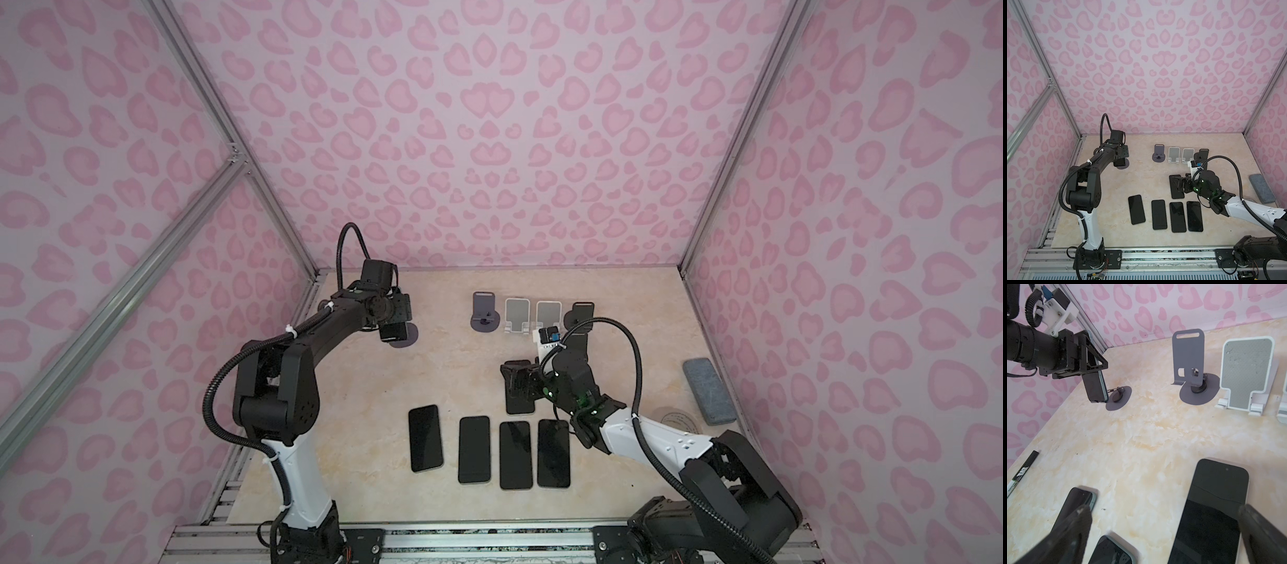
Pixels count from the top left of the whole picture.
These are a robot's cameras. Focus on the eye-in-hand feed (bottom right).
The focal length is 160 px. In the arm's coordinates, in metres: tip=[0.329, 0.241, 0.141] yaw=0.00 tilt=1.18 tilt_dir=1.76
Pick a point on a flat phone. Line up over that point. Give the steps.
Flat phone: at (1214, 502)
Spot straight below the gripper: (1208, 537)
Error right in the picture ≈ 0.014 m
Error up in the picture ≈ 0.034 m
Picture right, in the arm's axes = (cos(yaw), sin(yaw)) = (cos(0.00), sin(0.00)) = (1.000, 0.000)
Picture up, in the arm's axes = (-sin(yaw), cos(yaw)) = (0.000, 1.000)
Move = error right × picture right + error up × picture up = 0.014 × (1.000, 0.000) + 0.034 × (0.000, 1.000) = (0.014, 0.034) m
Goal = tip + move = (0.329, 0.241) + (0.014, 0.034) = (0.343, 0.275) m
Distance to move = √(0.014² + 0.034²) = 0.037 m
Lined up before moving (within 0.02 m)? 0.037 ≥ 0.02, so no
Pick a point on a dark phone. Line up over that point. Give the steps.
Dark phone: at (1095, 386)
Spot straight below the gripper: (1208, 537)
Error right in the picture ≈ -0.205 m
Error up in the picture ≈ 0.282 m
Picture right, in the arm's axes = (cos(yaw), sin(yaw)) = (cos(0.00), sin(0.00)) = (1.000, 0.000)
Picture up, in the arm's axes = (-sin(yaw), cos(yaw)) = (0.000, 1.000)
Move = error right × picture right + error up × picture up = -0.205 × (1.000, 0.000) + 0.282 × (0.000, 1.000) = (-0.205, 0.282) m
Goal = tip + move = (0.329, 0.241) + (-0.205, 0.282) = (0.124, 0.523) m
Distance to move = √((-0.205)² + 0.282²) = 0.349 m
Lined up before moving (within 0.02 m)? 0.349 ≥ 0.02, so no
